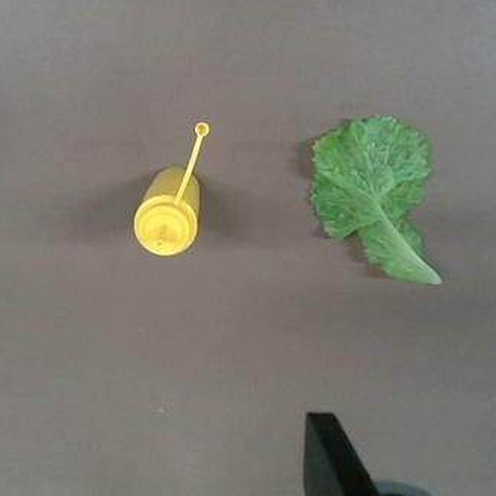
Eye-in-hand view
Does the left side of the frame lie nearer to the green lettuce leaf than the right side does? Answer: No
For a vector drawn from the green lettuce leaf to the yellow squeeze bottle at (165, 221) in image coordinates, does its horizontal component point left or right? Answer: Left
